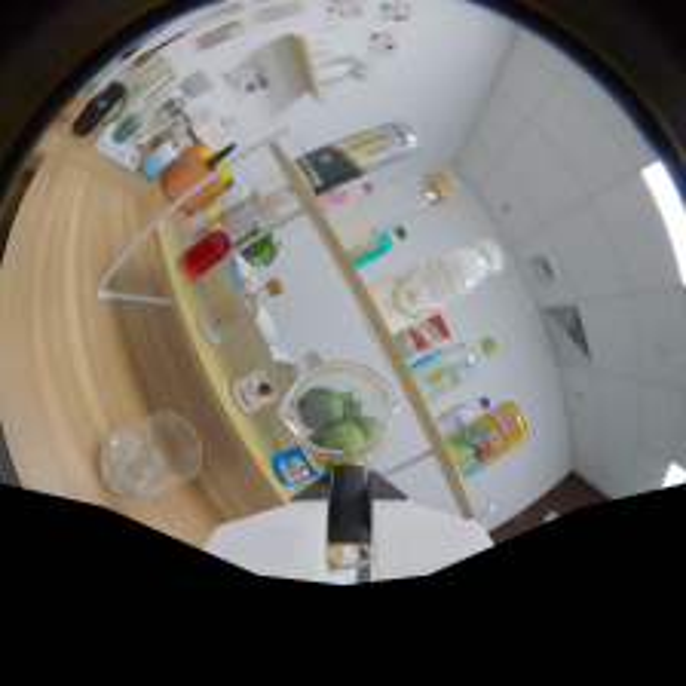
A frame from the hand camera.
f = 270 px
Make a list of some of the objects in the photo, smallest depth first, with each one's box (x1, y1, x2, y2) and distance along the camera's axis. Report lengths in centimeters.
- clear glass cup: [101, 410, 202, 499], 21.4 cm
- wooden shelf: [270, 144, 475, 518], 22.2 cm
- clear glass bottle: [355, 172, 456, 230], 23.6 cm
- clear glass bottle: [413, 337, 496, 401], 24.1 cm
- blue snack package: [273, 444, 318, 487], 25.0 cm
- clear glass bottle: [233, 352, 322, 413], 25.2 cm
- clear glass bottle: [199, 279, 282, 346], 25.2 cm
- red bottle: [178, 230, 233, 282], 25.7 cm
- wooden shelf: [156, 224, 309, 502], 28.0 cm
- clear glass bottle: [435, 395, 490, 438], 33.6 cm

